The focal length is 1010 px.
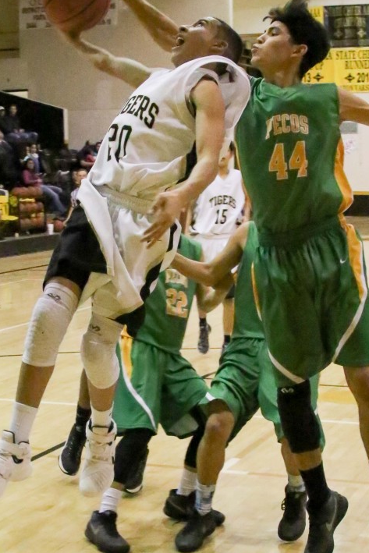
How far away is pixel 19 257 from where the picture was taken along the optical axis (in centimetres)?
1485

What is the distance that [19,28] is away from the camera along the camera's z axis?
2223 centimetres

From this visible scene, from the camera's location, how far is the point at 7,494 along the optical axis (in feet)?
14.6

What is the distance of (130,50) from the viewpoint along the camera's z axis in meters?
20.9

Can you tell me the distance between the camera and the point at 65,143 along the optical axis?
68.1 ft

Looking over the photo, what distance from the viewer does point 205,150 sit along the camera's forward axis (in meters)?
3.14

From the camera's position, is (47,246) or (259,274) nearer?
(259,274)

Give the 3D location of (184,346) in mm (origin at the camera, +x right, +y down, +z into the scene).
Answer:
(0, 548, 7917)

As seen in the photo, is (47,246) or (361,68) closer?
(47,246)

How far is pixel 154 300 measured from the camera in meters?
4.23

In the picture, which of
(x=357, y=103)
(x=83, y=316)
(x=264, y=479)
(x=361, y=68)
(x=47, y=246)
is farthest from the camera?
(x=361, y=68)

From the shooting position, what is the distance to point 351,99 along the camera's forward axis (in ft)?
10.9

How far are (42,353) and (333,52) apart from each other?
1905 centimetres

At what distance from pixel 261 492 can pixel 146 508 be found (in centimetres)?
53

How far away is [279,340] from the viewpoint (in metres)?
3.34

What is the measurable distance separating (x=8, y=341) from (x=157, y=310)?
4147mm

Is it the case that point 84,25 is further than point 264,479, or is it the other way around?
point 264,479

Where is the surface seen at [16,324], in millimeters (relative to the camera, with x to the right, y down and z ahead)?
(-1480, 420, 8974)

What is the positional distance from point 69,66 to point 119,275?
1905cm

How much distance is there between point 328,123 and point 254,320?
1.20 metres

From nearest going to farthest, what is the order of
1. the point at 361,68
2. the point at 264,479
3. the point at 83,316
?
the point at 264,479
the point at 83,316
the point at 361,68

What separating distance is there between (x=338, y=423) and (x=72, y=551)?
2198 millimetres

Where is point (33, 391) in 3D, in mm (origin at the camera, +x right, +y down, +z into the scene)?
(-492, 375, 3306)
